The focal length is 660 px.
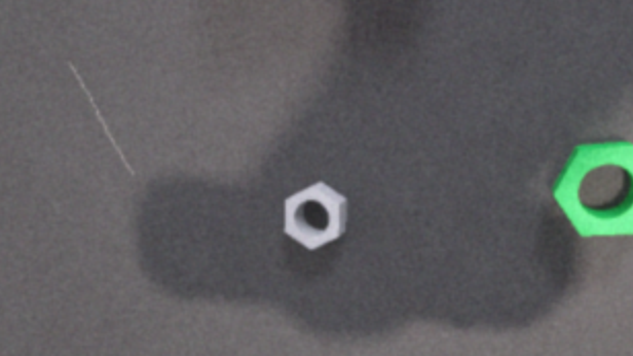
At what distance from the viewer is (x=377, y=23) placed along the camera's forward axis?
22.1 centimetres

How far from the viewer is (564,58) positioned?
206 millimetres

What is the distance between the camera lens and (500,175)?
0.706 feet

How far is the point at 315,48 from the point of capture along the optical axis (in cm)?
22.8
